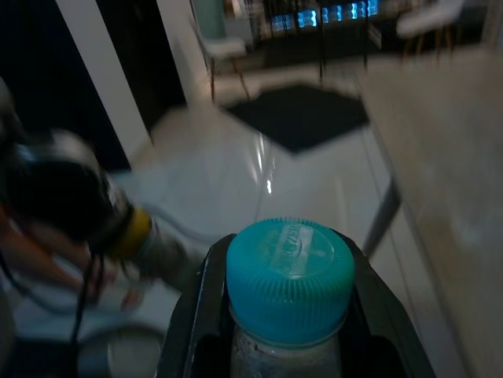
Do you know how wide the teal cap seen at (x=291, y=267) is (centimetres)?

~2.6cm

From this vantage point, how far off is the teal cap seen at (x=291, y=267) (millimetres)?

~65mm

